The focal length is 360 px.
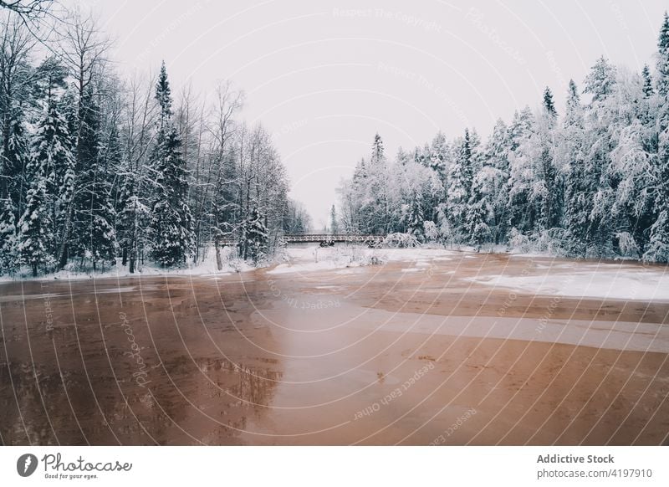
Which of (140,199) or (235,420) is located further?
(140,199)

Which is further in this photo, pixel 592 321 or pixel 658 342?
pixel 592 321

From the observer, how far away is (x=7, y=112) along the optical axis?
1934cm

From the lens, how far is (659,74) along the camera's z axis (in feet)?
87.5

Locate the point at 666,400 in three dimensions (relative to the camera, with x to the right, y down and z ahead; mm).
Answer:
(4805, 2272, 5156)

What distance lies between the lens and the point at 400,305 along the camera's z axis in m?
12.9

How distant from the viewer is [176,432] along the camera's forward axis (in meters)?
4.38

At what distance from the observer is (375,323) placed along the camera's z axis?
10383 mm

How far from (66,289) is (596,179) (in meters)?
39.8

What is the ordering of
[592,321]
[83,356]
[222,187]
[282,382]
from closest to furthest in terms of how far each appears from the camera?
[282,382] < [83,356] < [592,321] < [222,187]

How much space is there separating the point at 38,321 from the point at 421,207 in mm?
49594

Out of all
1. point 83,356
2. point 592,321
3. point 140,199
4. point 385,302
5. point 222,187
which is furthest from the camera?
point 222,187

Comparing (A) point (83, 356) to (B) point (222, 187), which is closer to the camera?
(A) point (83, 356)

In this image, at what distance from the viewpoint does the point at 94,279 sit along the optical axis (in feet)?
73.2

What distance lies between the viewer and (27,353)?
7680 mm

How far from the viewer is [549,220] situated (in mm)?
38844

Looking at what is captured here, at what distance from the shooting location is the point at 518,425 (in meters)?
4.51

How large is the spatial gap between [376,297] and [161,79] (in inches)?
1147

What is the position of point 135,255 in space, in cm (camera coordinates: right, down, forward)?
(-1640, 100, 2939)

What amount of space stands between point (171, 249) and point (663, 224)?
35619 millimetres

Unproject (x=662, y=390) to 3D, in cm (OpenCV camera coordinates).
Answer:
(507, 227, 549)

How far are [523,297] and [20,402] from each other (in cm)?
1459

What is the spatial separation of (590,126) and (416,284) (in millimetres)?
25564
